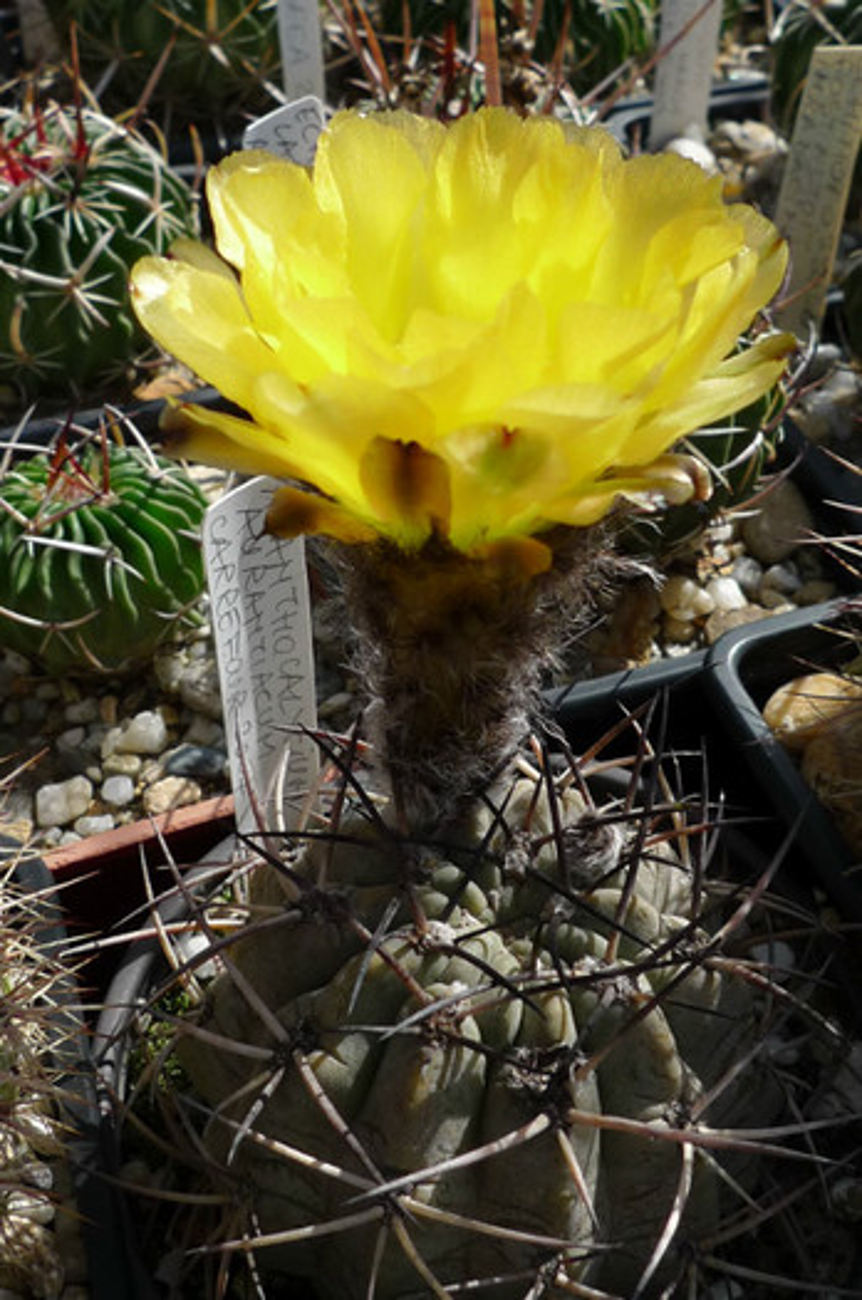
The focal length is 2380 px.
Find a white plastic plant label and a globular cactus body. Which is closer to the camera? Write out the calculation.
White plastic plant label: at (261, 657), depth: about 26.0 cm
Globular cactus body: at (474, 1058), depth: about 21.9 cm
Depths: 21.9 < 26.0
Closer to the camera: globular cactus body
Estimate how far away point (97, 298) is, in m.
0.378
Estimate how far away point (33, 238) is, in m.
0.374
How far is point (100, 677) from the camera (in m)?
0.350
